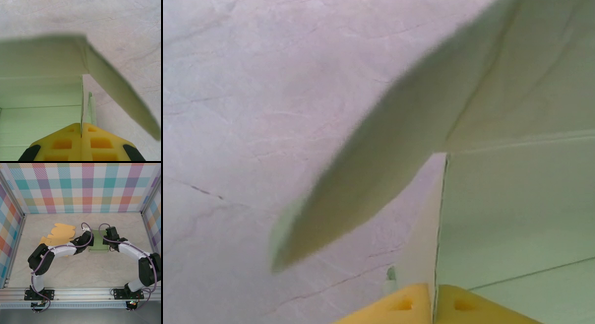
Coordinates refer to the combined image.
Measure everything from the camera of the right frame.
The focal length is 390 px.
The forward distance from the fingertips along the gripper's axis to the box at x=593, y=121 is 3.9 centimetres.
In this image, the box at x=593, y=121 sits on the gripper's right.
